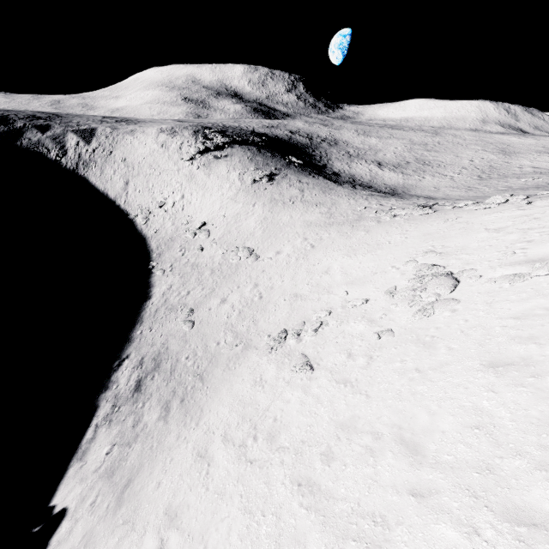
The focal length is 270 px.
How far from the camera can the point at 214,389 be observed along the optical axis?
1516 cm

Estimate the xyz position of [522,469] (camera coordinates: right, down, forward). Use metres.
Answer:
(5.05, 3.97, 5.58)

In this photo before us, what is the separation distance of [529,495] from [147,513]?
36.0 feet

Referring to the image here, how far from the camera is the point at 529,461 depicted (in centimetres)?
564

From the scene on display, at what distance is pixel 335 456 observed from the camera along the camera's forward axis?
847 cm

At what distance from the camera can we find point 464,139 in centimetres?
7562

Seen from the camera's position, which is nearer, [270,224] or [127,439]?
[127,439]

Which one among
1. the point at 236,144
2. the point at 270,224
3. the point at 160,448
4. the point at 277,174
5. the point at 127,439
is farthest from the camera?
the point at 236,144

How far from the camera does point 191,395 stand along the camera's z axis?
15.3 meters

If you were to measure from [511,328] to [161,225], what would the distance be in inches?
1612

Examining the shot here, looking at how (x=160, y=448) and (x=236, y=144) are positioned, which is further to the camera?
(x=236, y=144)

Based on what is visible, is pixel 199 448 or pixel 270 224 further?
pixel 270 224

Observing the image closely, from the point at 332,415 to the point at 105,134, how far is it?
60348 mm

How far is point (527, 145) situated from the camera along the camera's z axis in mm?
64750

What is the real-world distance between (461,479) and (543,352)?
431cm

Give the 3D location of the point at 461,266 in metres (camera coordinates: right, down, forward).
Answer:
(9.55, -0.42, 14.05)

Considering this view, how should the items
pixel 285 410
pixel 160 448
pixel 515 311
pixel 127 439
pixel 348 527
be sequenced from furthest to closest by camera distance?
pixel 127 439 → pixel 160 448 → pixel 285 410 → pixel 515 311 → pixel 348 527

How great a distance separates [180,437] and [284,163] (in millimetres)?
46671

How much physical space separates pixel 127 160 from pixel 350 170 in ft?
137

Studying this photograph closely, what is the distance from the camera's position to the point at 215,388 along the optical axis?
1516 cm

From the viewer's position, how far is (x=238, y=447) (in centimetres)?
1095

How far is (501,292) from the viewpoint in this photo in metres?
10.7

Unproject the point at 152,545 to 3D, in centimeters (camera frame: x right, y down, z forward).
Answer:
(-376, 832, 844)
